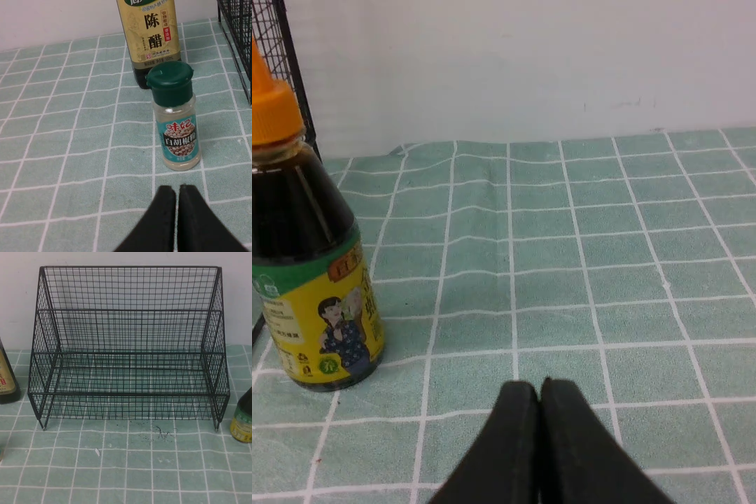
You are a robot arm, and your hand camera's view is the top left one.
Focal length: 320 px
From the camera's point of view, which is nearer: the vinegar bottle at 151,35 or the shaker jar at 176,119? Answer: shaker jar
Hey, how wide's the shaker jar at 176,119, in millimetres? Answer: 35
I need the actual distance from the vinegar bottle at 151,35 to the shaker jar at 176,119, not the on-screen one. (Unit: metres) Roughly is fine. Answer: 0.15
